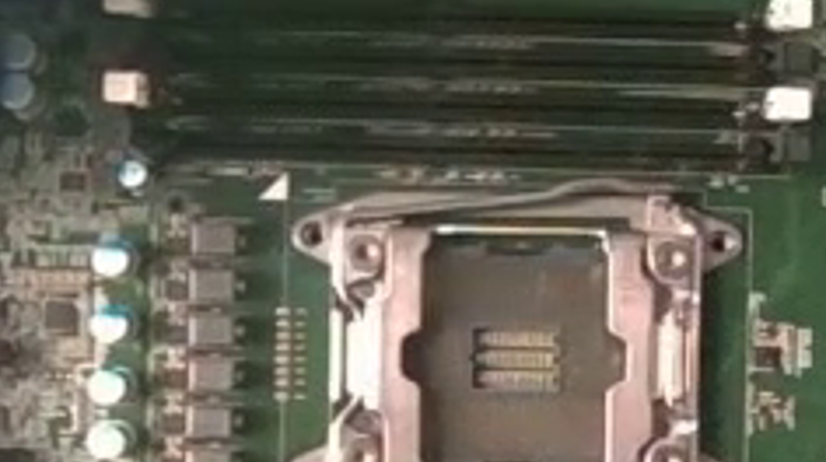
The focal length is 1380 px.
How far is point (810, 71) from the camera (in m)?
0.312
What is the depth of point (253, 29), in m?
0.319
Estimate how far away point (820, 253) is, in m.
0.321
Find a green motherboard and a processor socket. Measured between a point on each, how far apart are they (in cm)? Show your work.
Green motherboard: pixel (435, 372), depth ≈ 31.7 cm
Processor socket: pixel (512, 330), depth ≈ 31.8 cm
Offset in the image plane ≈ 2.0 cm
Depth offset = 31.8 - 31.7 = 0.1 cm
Total distance = √(offset in the image plane² + depth offset²) = √(2.0² + 0.1²) = 2.0 cm
